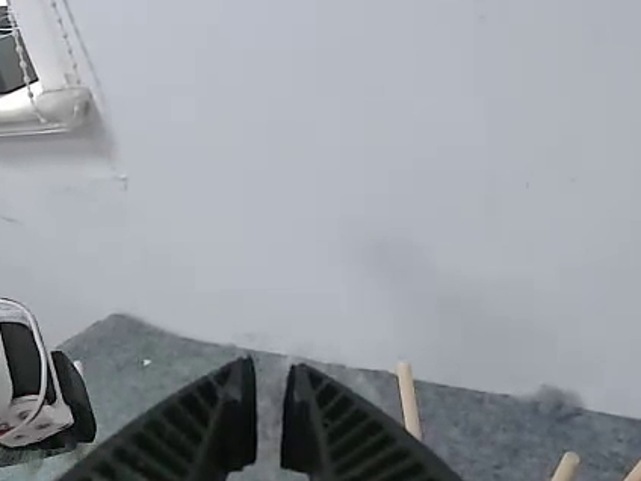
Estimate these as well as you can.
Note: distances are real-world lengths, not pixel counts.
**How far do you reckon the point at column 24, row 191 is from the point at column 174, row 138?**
about 235 mm

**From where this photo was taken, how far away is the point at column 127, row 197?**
about 633 mm

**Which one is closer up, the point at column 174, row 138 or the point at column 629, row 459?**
the point at column 629, row 459

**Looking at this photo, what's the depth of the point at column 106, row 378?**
about 678 mm

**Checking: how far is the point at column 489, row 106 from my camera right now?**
about 424 mm

